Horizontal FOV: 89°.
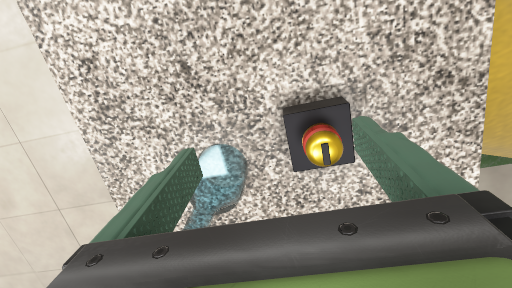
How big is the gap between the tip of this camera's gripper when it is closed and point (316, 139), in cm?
18.7

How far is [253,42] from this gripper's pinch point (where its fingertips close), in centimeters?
27.7

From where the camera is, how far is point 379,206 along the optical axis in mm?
70

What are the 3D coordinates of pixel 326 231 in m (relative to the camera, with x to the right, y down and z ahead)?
(0.018, 0.022, 0.066)

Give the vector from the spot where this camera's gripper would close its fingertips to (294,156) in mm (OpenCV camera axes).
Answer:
(50, 17, 236)

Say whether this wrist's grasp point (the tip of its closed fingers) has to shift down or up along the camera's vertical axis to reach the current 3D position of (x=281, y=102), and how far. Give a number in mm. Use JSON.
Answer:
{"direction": "up", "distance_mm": 74}

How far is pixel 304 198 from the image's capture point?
0.507 meters

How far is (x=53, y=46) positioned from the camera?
0.434 m

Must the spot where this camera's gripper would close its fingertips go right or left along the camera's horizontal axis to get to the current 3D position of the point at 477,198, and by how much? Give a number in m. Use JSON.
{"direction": "right", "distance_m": 0.054}

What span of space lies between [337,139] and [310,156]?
0.142 feet

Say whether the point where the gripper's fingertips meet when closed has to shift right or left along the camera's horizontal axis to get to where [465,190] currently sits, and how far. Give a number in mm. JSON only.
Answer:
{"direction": "right", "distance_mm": 55}

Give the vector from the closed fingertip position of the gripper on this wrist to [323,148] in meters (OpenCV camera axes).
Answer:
(0.080, 0.003, 0.169)

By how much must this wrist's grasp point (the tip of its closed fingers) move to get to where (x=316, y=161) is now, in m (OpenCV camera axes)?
(0.073, 0.021, 0.182)

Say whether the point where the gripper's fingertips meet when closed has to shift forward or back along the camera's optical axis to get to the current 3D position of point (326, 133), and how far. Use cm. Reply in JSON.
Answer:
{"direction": "forward", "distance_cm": 17.4}

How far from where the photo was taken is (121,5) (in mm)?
403

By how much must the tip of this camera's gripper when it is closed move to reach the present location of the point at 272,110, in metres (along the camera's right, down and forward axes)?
(0.016, -0.061, 0.262)

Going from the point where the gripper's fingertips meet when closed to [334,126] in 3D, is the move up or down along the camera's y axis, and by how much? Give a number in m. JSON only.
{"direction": "up", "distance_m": 0.030}

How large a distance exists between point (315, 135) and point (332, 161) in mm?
44

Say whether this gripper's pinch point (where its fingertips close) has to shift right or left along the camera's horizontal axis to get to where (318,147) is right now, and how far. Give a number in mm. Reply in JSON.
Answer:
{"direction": "right", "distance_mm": 74}

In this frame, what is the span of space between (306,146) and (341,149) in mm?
48
